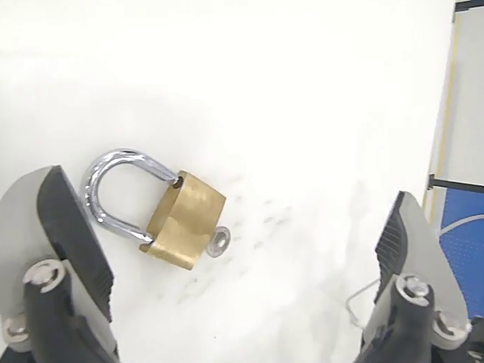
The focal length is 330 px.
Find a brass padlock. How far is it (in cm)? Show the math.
Position in the image: (181, 229)
Opposite edges: (139, 247), (174, 171)
Size in the image = sqrt((174 - 139)^2 + (247 - 171)^2) = 84 px
Actual size: about 4.1 cm
Distance = focal length * actual size / size in the image = 330 * 4.1 / 84 = 16.1 cm
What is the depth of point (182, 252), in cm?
17.2
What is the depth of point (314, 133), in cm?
26.2
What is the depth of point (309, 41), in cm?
23.6
